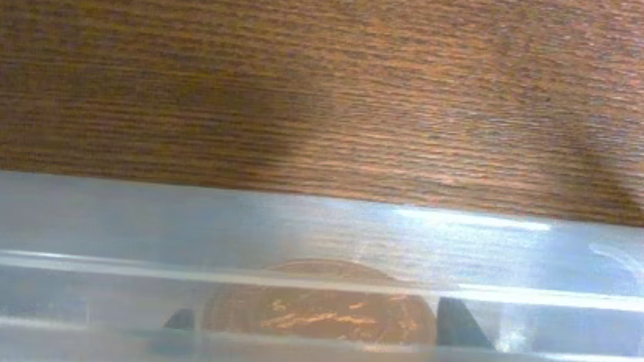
Seen from the camera, pixel x=118, y=46 lies at a depth of 123 mm.
Going straight from pixel x=480, y=112 to pixel x=118, y=46 covers 96 mm.
The distance of pixel x=629, y=90 from pixel x=146, y=146 is about 130 mm.
Measured from the camera, pixel x=340, y=220 is 136 mm away.
Relative to the camera, pixel x=437, y=193 sits at a depth of 142 mm.
The distance from the camera to pixel x=480, y=112 is 138 mm.
